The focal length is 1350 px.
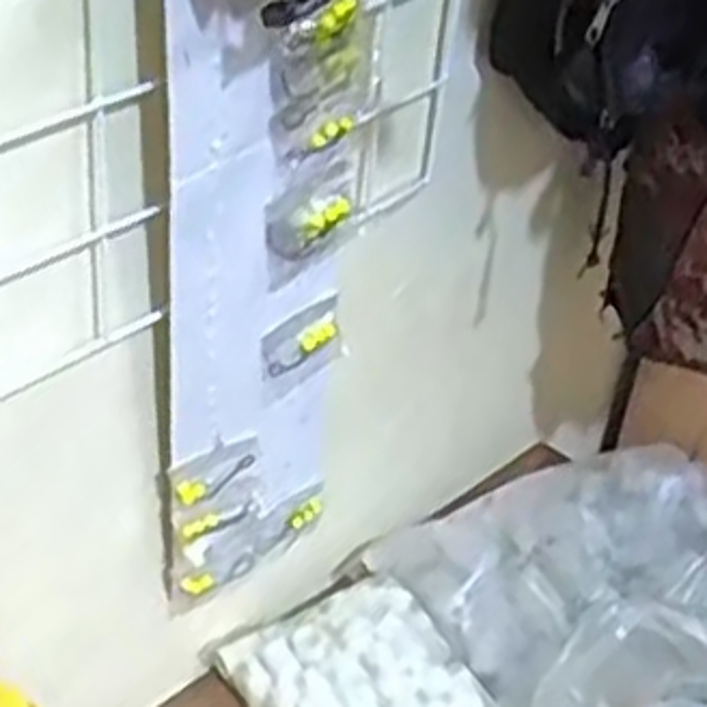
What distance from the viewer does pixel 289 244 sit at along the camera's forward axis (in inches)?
23.76

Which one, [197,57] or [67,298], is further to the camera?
[67,298]

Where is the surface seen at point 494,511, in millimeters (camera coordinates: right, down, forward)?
(88, 99, 850)

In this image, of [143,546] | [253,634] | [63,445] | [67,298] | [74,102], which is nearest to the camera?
[74,102]

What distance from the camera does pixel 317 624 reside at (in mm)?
785

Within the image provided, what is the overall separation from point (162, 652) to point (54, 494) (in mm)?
150

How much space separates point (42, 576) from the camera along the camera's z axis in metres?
0.686

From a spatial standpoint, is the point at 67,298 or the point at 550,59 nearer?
the point at 67,298

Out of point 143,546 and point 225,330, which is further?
point 143,546

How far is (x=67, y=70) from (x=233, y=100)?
0.227 feet

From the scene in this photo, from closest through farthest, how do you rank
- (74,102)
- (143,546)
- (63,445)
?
1. (74,102)
2. (63,445)
3. (143,546)

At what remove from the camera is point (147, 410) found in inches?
25.43

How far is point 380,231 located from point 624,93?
0.505 ft

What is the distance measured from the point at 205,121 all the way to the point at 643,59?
22.4 cm

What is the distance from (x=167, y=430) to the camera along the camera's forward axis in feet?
2.118

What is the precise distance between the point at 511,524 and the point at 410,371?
0.115 m

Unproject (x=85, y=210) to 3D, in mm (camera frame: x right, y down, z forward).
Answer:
(-110, -58, 544)

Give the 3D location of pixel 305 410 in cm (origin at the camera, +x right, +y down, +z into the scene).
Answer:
(-2.5, 3.0, 69.5)

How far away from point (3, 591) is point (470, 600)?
11.01 inches

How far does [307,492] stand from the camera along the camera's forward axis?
2.446 feet

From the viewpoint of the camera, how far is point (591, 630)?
76.4 centimetres

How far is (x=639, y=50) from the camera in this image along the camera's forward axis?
2.078 feet

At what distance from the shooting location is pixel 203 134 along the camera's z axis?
0.536m
